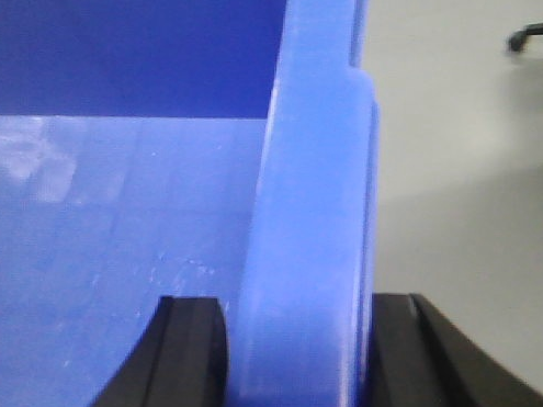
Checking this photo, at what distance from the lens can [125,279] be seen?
285mm

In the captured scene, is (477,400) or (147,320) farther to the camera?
(147,320)

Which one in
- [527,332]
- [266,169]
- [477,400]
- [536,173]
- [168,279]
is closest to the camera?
[477,400]

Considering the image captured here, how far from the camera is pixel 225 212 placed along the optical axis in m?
0.297

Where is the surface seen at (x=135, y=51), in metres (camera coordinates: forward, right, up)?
(0.259, -0.065, 0.073)

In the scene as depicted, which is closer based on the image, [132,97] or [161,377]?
[161,377]

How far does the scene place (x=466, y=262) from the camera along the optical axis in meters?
1.325

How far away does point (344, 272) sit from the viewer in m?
0.103

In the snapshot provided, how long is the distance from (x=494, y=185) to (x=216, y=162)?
4.172 feet

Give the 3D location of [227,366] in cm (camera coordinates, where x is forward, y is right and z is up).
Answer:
(10.0, -0.8, -3.0)

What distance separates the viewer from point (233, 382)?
0.315ft

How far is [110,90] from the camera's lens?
0.950 feet

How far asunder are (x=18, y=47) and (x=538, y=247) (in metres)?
1.317

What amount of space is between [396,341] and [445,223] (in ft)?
4.488

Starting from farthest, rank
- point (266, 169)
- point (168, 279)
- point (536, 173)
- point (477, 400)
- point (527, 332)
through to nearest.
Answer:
point (536, 173) → point (527, 332) → point (168, 279) → point (266, 169) → point (477, 400)

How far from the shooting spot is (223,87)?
0.275m

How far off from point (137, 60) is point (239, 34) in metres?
0.053

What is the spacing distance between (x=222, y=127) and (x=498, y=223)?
120.6 centimetres

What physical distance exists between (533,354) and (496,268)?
20.9cm

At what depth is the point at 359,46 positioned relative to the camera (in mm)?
141

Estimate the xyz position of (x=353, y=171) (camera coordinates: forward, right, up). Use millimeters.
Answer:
(115, 18, 7)

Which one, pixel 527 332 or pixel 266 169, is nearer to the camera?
pixel 266 169

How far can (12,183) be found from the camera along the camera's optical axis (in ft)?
1.085
